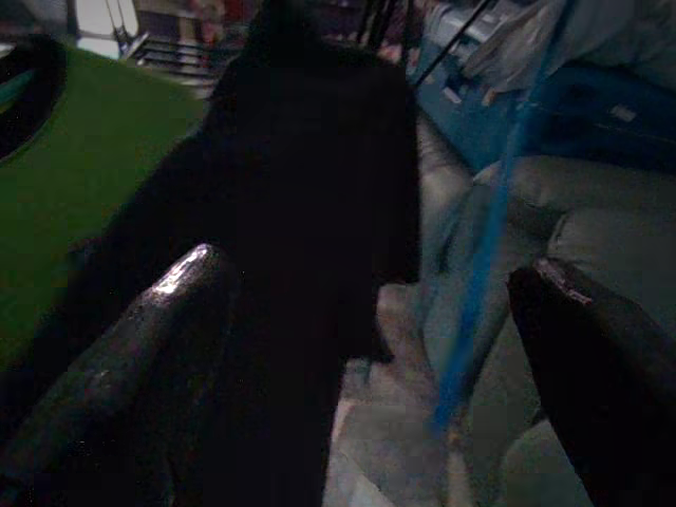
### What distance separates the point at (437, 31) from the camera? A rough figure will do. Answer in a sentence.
From the lens, the point at (437, 31) is about 105 cm away.

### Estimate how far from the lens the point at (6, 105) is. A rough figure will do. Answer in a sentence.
The distance from the camera to the point at (6, 105) is 25 cm.

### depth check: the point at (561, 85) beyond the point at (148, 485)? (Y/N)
Y

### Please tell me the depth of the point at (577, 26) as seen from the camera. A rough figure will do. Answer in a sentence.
In camera coordinates, the point at (577, 26) has a depth of 66 cm.

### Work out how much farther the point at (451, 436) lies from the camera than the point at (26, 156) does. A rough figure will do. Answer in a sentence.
In this image, the point at (451, 436) is behind the point at (26, 156) by roughly 64 cm.

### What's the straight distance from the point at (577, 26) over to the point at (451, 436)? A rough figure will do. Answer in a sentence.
The estimated distance from the point at (451, 436) to the point at (577, 26) is 80 cm.

